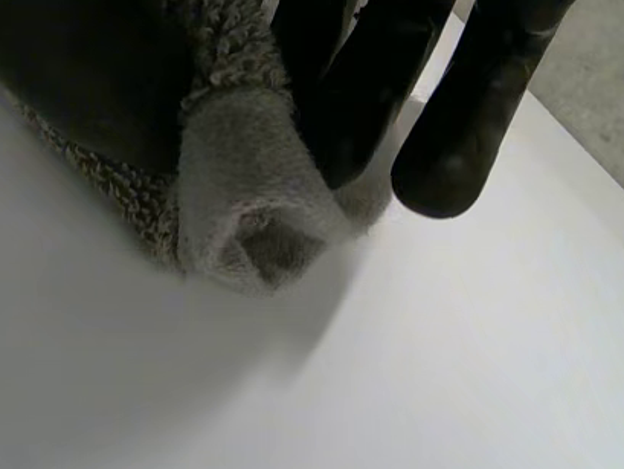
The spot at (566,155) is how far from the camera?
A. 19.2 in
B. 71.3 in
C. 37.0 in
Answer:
A
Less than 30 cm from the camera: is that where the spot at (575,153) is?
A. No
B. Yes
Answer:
A
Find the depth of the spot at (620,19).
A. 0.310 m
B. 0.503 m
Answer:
B
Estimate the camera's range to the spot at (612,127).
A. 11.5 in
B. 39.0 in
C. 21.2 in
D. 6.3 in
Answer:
C
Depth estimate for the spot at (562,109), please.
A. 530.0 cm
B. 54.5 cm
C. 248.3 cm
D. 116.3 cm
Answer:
B
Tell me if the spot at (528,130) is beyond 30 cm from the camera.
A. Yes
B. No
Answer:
A
